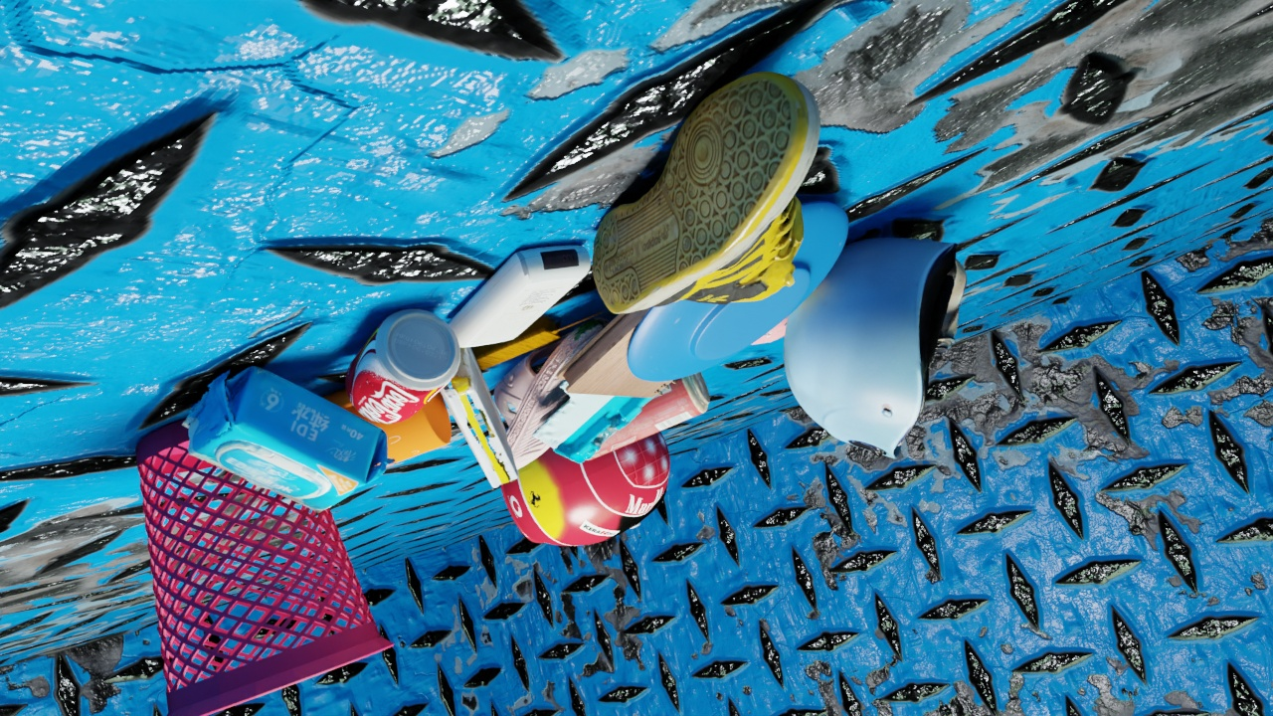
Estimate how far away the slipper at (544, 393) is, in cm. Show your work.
Edges: (585, 321), (520, 468)
Physical span parallel to the image plane ≈ 16.2 cm
Span in the image = sqrt((585 - 520)^2 + (468 - 321)^2) = 161 px
Focal length ≈ 910 px
Distance = focal length * physical span / span in the image = 910 * 16.2 / 161 = 91.6 cm
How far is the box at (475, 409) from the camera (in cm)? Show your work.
Edges: (459, 349), (516, 479)
Physical span parallel to the image plane ≈ 12.7 cm
Span in the image = sqrt((516 - 459)^2 + (479 - 349)^2) = 142 px
Distance = focal length * physical span / span in the image = 910 * 12.7 / 142 = 81.4 cm
